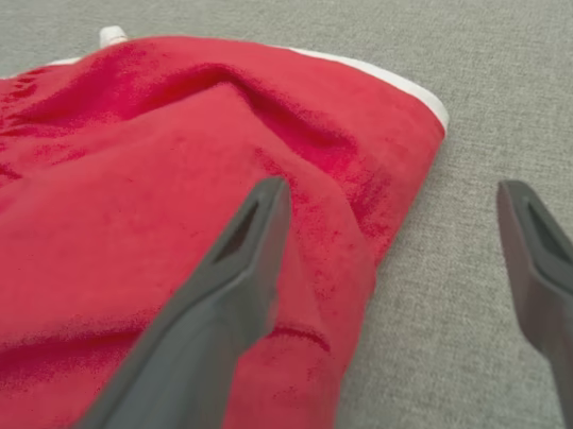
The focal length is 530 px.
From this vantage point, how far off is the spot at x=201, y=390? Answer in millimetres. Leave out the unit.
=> 72
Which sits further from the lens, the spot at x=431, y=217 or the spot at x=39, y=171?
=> spot at x=431, y=217
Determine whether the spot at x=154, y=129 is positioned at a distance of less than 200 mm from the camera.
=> yes
